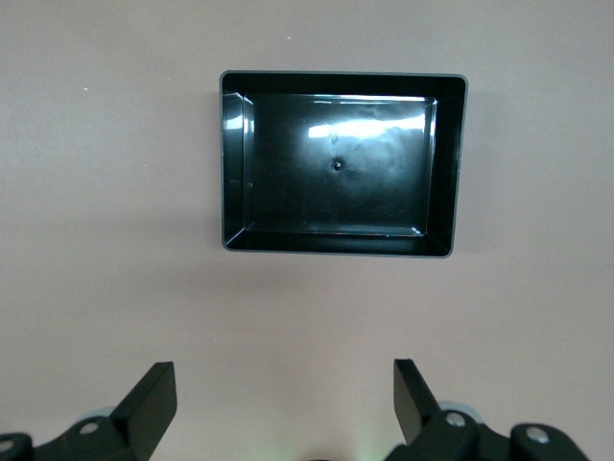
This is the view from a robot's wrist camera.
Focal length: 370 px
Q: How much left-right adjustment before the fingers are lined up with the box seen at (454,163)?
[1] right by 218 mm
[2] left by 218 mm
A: [1] right by 218 mm
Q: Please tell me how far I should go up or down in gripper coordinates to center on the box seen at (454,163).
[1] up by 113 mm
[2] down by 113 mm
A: [1] up by 113 mm
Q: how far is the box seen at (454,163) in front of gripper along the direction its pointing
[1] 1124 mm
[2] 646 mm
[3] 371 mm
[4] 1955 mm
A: [3] 371 mm
